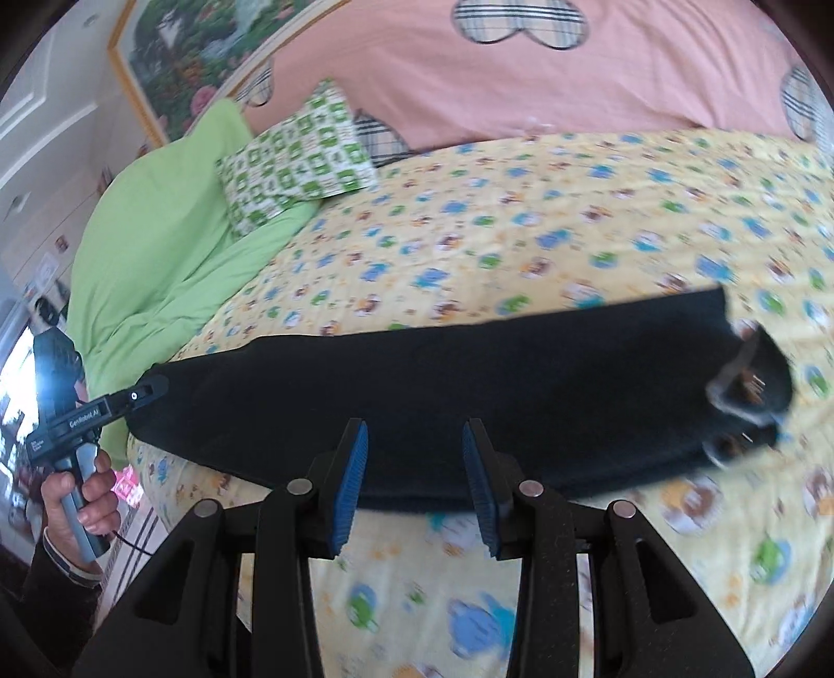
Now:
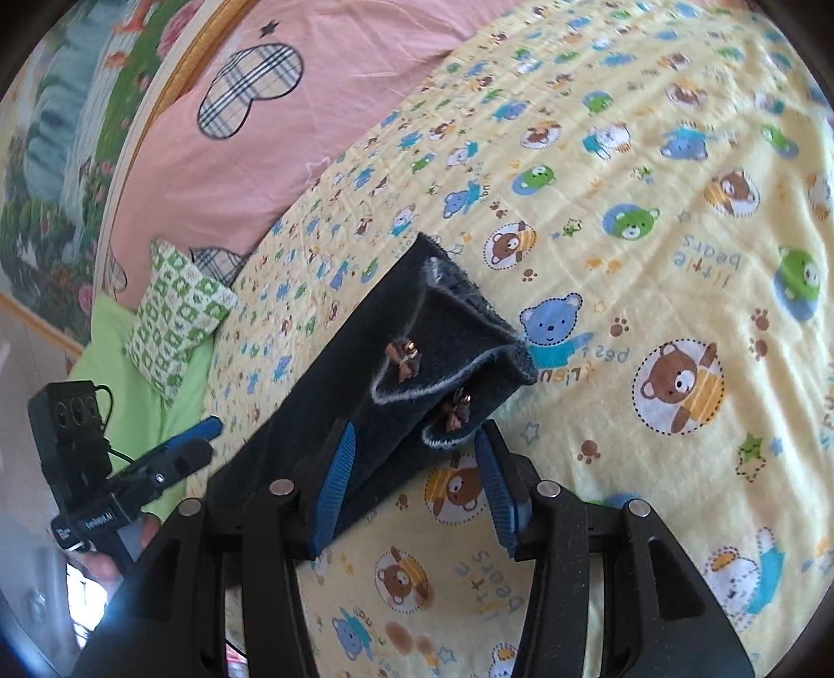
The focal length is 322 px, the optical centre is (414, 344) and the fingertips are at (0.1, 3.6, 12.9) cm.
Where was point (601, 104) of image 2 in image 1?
[818, 284]
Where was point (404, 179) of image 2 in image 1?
[654, 207]
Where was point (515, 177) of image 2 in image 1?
[759, 288]
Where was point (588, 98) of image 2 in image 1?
[811, 271]
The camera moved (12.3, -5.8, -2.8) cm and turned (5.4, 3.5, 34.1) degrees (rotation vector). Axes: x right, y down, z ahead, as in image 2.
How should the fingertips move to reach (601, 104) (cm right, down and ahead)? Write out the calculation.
Same point in image 1: (818, 284)
Lens distortion: too large to triangulate
Estimated depth ≈ 14.9 cm
Right of the camera ≈ 13.2 cm
Down from the camera ≈ -16.9 cm
From the fingertips = (right, down, depth) − fingertips = (13.2, -16.9, 14.9) − (0.1, 3.6, 12.9) = (13.1, -20.5, 2.0) cm
Between the fingers? no
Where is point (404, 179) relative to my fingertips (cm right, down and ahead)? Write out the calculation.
Same point in image 1: (654, 207)
Lens distortion: too large to triangulate
Estimated depth ≈ 29.1 cm
Right of the camera ≈ -1.0 cm
Down from the camera ≈ -16.4 cm
From the fingertips = (right, down, depth) − fingertips = (-1.0, -16.4, 29.1) − (0.1, 3.6, 12.9) = (-1.1, -20.0, 16.2) cm
Between the fingers? no
